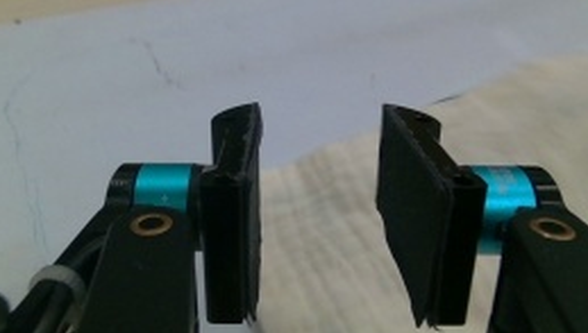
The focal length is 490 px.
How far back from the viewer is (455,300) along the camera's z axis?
78 mm

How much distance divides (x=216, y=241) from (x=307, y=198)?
0.465 feet

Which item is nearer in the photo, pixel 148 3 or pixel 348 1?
pixel 148 3

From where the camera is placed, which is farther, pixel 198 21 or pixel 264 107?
pixel 198 21

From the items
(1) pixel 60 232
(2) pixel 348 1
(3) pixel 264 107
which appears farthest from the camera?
(2) pixel 348 1

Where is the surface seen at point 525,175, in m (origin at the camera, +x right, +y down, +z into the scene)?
(0.039, 0.001, 0.085)

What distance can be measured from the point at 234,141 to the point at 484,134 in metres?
0.20

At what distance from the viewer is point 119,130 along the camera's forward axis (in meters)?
0.22

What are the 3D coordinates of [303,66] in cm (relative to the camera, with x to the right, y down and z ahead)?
(0.5, -5.4, 26.1)

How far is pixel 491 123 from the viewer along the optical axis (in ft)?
0.86

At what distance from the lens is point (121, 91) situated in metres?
0.23

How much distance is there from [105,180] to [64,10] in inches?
4.42

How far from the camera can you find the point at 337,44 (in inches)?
10.88

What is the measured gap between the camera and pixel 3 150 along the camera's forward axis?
200 mm

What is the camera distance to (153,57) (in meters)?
0.24

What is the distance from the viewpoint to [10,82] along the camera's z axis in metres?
0.22

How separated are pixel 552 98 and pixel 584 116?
19 mm

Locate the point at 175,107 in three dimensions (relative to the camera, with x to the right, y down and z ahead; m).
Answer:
(-0.056, -0.028, 0.229)

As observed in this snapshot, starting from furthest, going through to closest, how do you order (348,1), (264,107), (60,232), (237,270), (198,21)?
(348,1) → (198,21) → (264,107) → (60,232) → (237,270)

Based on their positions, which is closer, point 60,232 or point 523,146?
point 60,232

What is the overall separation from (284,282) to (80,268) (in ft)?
0.43

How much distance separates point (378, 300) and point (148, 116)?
0.13m

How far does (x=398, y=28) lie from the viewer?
0.966 ft
